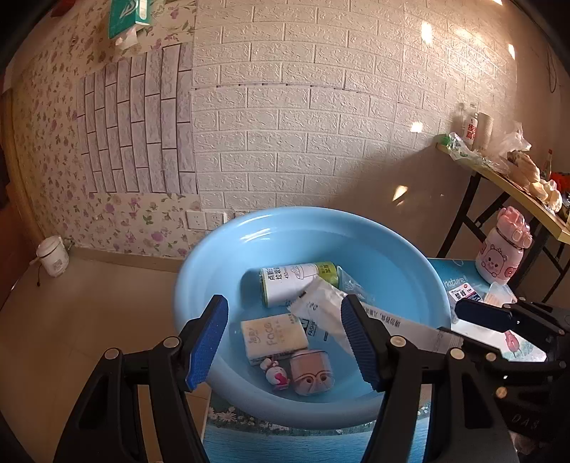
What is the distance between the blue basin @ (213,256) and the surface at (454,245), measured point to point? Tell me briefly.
It comes to 1179 mm.
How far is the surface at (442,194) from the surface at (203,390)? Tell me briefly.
My estimate is 1228 mm.
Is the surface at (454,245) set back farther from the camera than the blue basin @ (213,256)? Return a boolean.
True
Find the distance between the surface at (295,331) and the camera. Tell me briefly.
The surface at (295,331) sits about 213 mm away.
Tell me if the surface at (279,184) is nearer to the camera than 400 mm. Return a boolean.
False
